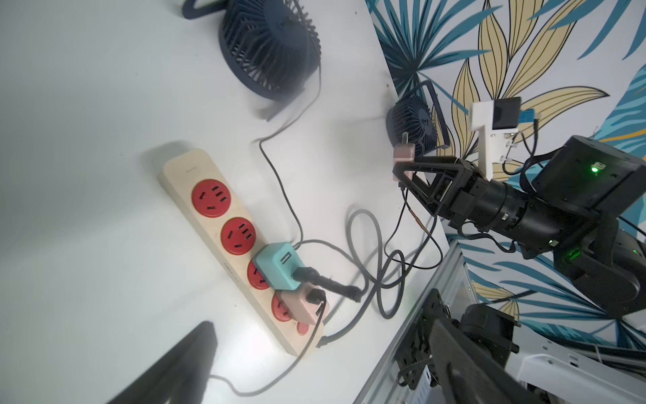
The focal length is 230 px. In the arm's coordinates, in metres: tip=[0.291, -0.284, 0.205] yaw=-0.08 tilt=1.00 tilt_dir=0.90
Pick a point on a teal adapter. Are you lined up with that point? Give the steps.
Teal adapter: pixel (279, 268)
Spot straight below the gripper: (201, 298)
Offset right in the picture ≈ 0.044 m
Offset up in the picture ≈ 0.027 m
Picture right, in the arm's axes = (cos(yaw), sin(yaw)) = (cos(-0.08), sin(-0.08)) = (0.997, -0.080)
Picture up, in the arm's axes = (-sin(yaw), cos(yaw)) = (0.080, 0.997)
Move = offset right × picture right + offset up × picture up = 0.044 × (0.997, -0.080) + 0.027 × (0.080, 0.997) = (0.046, 0.023) m
Target = tip + move = (0.291, -0.284) + (0.046, 0.023) = (0.337, -0.261) m
Distance to move = √(0.046² + 0.023²) = 0.051 m
Lined up (within 0.02 m)? 0.051 ≥ 0.02, so no
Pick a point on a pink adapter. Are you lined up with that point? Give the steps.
Pink adapter: pixel (304, 304)
Spot straight below the gripper: (201, 298)
Offset right in the picture ≈ 0.075 m
Offset up in the picture ≈ -0.005 m
Picture right, in the arm's axes = (cos(yaw), sin(yaw)) = (cos(-0.08), sin(-0.08)) = (0.997, -0.080)
Picture up, in the arm's axes = (-sin(yaw), cos(yaw)) = (0.080, 0.997)
Move = offset right × picture right + offset up × picture up = 0.075 × (0.997, -0.080) + (-0.005) × (0.080, 0.997) = (0.074, -0.011) m
Target = tip + move = (0.291, -0.284) + (0.074, -0.011) = (0.365, -0.295) m
Distance to move = √(0.074² + (-0.011)²) = 0.075 m
Lined up (within 0.02 m)? 0.075 ≥ 0.02, so no
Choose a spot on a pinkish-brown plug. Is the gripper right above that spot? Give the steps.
Pinkish-brown plug: pixel (404, 156)
Spot straight below the gripper: (201, 298)
Offset right in the picture ≈ 0.198 m
Offset up in the picture ≈ 0.166 m
Picture right, in the arm's axes = (cos(yaw), sin(yaw)) = (cos(-0.08), sin(-0.08)) = (0.997, -0.080)
Picture up, in the arm's axes = (-sin(yaw), cos(yaw)) = (0.080, 0.997)
Move = offset right × picture right + offset up × picture up = 0.198 × (0.997, -0.080) + 0.166 × (0.080, 0.997) = (0.211, 0.150) m
Target = tip + move = (0.291, -0.284) + (0.211, 0.150) = (0.502, -0.134) m
Distance to move = √(0.211² + 0.150²) = 0.259 m
Lined up (within 0.02 m)? 0.259 ≥ 0.02, so no
